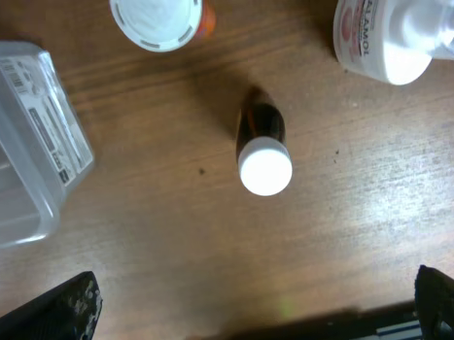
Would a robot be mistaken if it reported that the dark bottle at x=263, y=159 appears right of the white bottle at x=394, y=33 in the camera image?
yes
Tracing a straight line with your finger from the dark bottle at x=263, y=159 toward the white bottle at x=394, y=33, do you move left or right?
right
